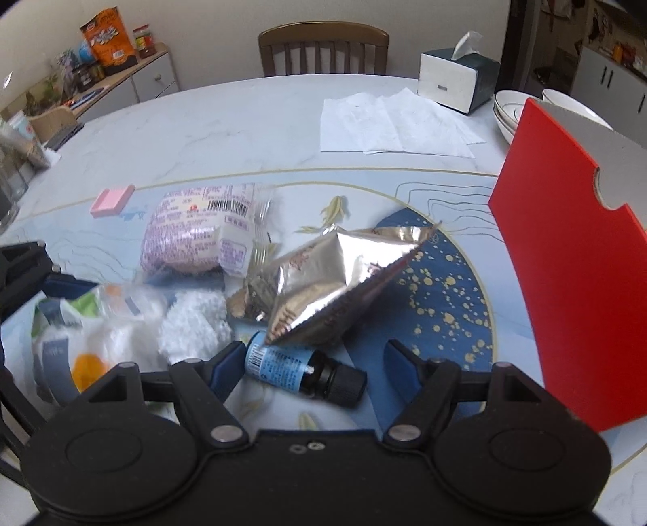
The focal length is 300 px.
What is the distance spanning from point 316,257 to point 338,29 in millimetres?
1021

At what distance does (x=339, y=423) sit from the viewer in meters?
0.143

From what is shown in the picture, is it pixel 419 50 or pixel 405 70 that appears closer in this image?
pixel 419 50

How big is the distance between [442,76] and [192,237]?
1.246ft

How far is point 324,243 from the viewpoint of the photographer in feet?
0.471

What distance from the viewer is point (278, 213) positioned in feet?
0.764

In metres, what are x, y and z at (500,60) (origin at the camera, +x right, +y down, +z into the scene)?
(0.725, -0.853, 0.789)

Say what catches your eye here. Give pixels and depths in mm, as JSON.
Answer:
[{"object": "wooden chair", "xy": [323, 32], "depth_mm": 771}, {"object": "red open box", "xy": [566, 275], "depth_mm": 130}, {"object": "blue label", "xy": [303, 370], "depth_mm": 136}, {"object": "tissue box", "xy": [453, 77], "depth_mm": 308}]

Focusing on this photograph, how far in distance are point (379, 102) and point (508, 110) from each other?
16.8 cm

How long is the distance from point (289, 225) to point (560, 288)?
0.634 feet

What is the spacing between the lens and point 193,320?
14.7 centimetres

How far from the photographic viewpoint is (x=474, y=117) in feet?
1.104

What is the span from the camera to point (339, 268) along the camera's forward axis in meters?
0.134

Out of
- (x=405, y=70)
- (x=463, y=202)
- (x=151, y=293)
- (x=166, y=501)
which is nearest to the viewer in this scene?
(x=166, y=501)

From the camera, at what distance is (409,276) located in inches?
7.60

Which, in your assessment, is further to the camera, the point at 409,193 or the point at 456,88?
the point at 456,88

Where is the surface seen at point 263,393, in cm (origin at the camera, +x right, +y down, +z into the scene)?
(-2.9, 6.4, 15.3)

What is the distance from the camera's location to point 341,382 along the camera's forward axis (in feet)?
0.442
